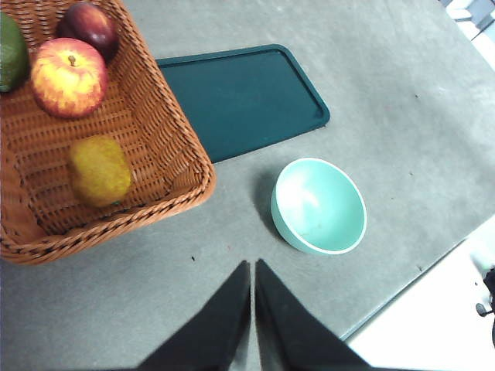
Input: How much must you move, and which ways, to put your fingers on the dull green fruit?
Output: 23.3 centimeters left, 7.3 centimeters up, 25.6 centimeters forward
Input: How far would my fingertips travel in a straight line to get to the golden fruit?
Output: Approx. 24.6 centimeters
